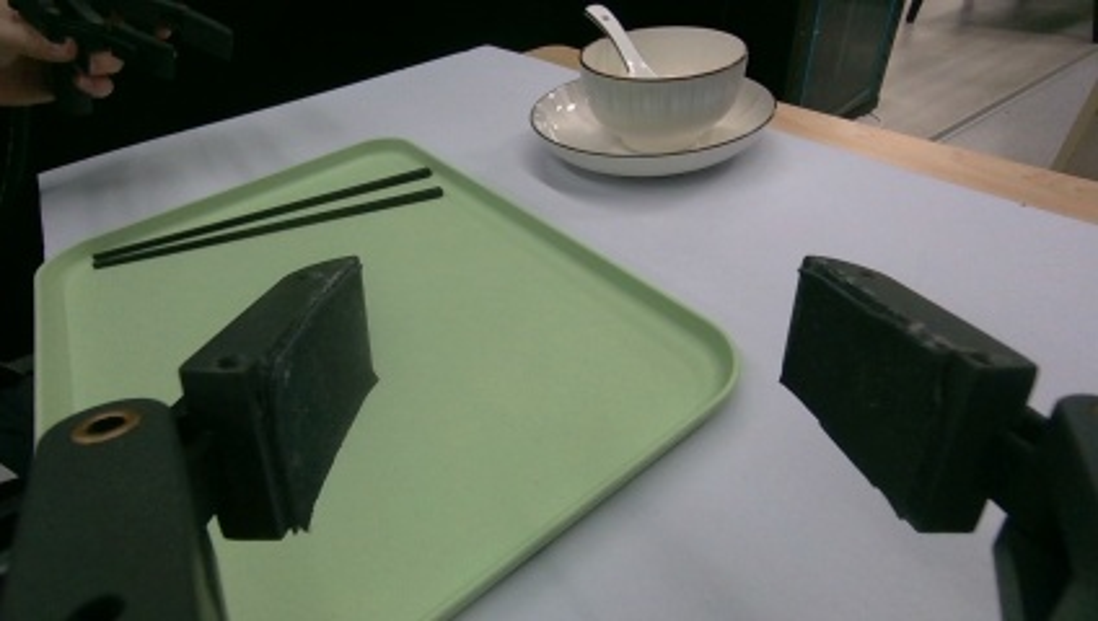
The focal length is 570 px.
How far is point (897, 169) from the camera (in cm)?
36.9
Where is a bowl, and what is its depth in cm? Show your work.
Location: (661, 109)
Endpoints: (586, 89), (739, 89)
Apparent span = 739 - 586 = 153 px
Real span ≈ 9.9 cm
Depth = focal length * real span / apparent span = 570 * 9.9 / 153 = 36.9 cm
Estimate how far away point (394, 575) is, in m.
0.191
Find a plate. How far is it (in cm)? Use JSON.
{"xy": [728, 138], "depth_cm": 38.5}
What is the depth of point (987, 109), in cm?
225.8
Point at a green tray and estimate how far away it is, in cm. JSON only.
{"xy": [555, 371], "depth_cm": 25.6}
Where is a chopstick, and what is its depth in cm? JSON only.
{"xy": [420, 174], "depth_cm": 42.4}
